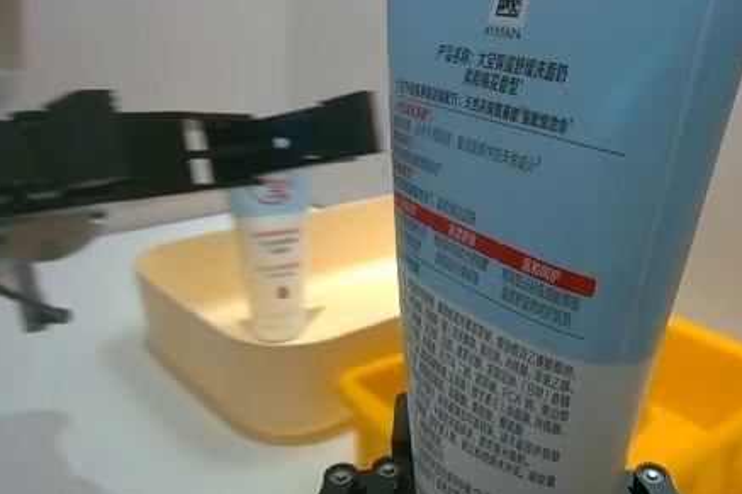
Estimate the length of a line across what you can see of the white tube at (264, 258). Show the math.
Physical size ~ 5.1 cm
Edges: (241, 258), (304, 258)
Apparent size = 304 - 241 = 63 px
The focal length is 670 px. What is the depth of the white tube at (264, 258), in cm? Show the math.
Depth = focal length * physical size / apparent size = 670 * 5.1 / 63 = 54.2 cm
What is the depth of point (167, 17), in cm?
79.6
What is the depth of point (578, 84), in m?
0.091
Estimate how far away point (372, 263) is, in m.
0.736
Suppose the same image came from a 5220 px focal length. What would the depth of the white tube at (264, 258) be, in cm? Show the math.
Depth = focal length * physical size / apparent size = 5220 * 5.1 / 63 = 422.6 cm
